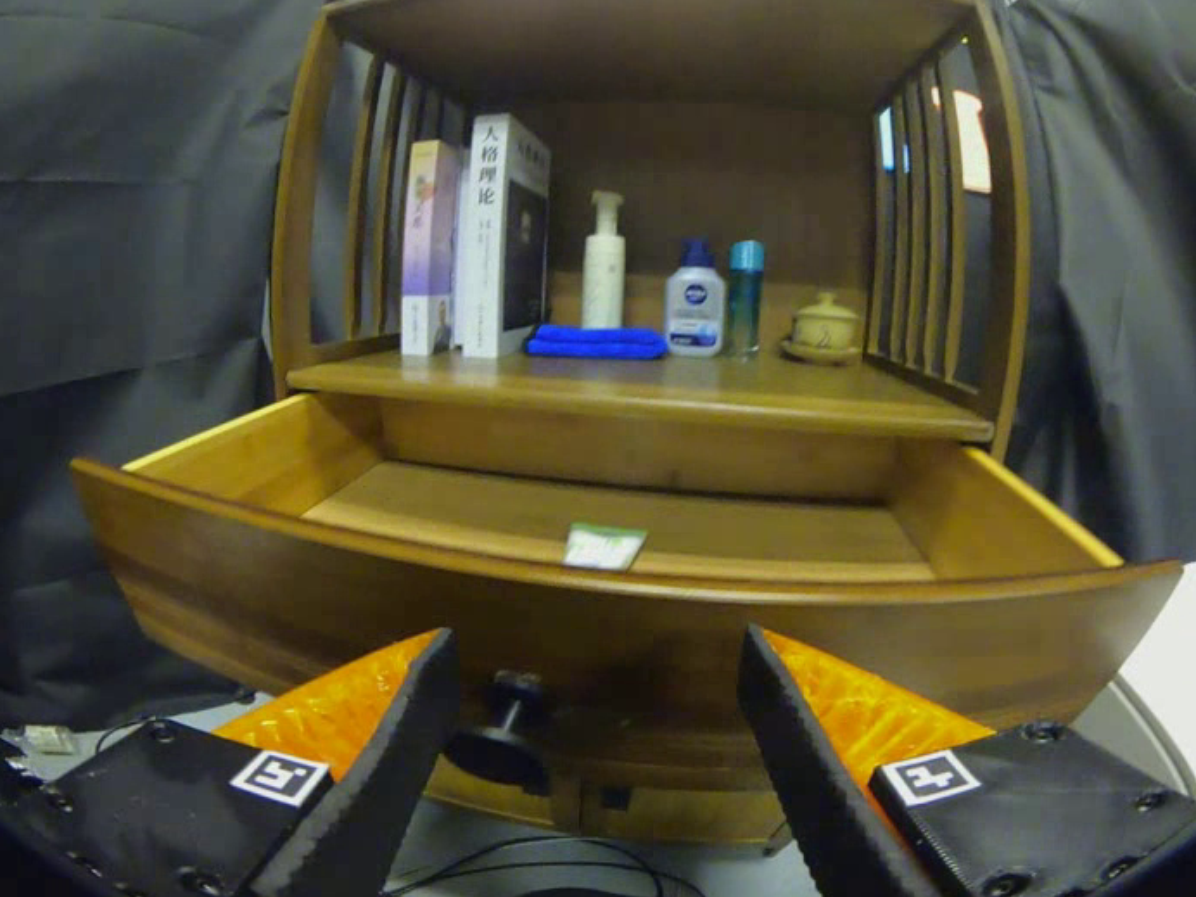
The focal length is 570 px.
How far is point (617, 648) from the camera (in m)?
0.169
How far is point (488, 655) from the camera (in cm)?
18.0
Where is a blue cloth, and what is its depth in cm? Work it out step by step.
Pixel: (602, 344)
Edges: (528, 339), (666, 345)
Size in pixels = √((666 - 528)² + (345 - 339)²) = 138 px
Physical size ≈ 13.3 cm
Depth = focal length × physical size / size in pixels = 570 × 13.3 / 138 = 54.9 cm
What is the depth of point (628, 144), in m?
0.640
